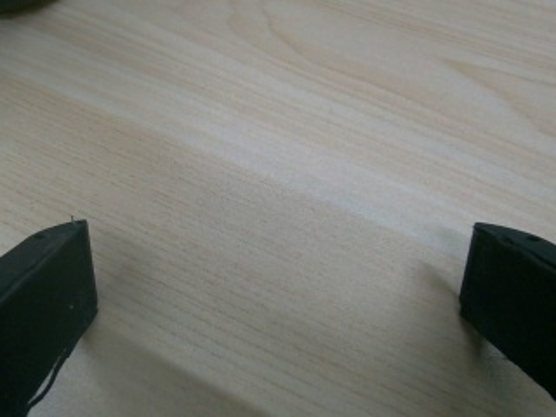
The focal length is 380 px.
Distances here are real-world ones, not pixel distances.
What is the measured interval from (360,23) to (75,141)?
0.360ft

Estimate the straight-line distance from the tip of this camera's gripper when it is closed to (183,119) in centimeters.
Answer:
4.6

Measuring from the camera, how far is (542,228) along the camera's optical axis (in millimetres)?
115

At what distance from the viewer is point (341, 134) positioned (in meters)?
0.122

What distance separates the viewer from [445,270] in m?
0.107

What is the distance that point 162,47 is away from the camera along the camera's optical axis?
13.2 centimetres

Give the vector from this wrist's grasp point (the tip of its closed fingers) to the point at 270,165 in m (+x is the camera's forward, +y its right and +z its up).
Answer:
(0.003, -0.001, 0.019)

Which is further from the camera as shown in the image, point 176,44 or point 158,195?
point 176,44

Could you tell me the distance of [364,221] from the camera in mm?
111

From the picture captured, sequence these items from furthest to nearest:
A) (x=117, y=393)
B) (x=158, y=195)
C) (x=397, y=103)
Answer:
1. (x=397, y=103)
2. (x=158, y=195)
3. (x=117, y=393)

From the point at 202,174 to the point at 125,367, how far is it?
0.185 feet

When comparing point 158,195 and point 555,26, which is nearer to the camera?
point 158,195

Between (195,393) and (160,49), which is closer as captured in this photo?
(195,393)

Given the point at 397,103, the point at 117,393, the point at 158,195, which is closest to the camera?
the point at 117,393

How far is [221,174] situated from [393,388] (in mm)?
72

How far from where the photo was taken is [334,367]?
0.309 ft

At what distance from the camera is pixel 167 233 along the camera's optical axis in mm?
104

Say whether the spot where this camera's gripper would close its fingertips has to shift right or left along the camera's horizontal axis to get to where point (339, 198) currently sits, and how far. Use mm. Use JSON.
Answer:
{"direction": "right", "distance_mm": 20}

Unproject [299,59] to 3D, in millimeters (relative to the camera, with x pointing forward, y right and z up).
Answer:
(134, 7, 52)

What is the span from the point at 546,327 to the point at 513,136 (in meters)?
0.078

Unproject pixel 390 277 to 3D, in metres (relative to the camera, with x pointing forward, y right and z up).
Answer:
(0.105, 0.030, -0.018)

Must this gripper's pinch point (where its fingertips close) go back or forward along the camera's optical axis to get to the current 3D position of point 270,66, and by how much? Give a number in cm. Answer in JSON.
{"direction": "forward", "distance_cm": 1.9}

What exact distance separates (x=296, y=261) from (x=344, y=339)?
0.023m

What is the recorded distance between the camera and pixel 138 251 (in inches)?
3.99

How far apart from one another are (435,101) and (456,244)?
5.0cm

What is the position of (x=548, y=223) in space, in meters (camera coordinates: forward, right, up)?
(0.115, 0.077, -0.004)

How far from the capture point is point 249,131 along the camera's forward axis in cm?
12.0
